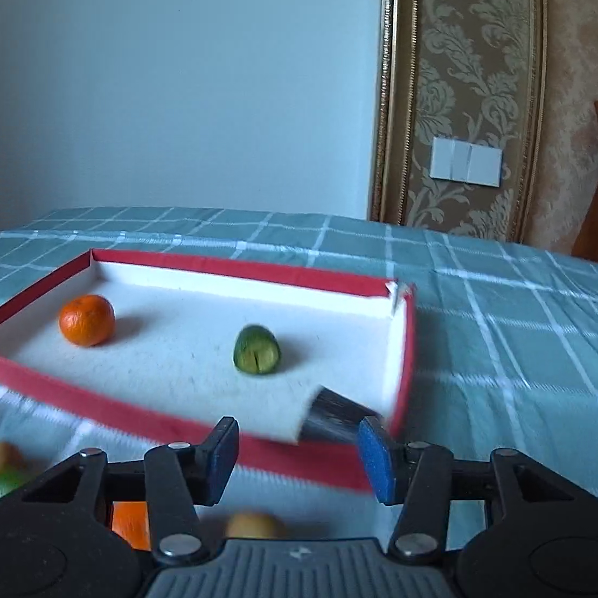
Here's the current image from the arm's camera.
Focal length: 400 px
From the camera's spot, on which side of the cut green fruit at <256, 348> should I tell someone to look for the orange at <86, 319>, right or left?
left
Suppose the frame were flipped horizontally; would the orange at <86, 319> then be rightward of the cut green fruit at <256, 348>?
yes
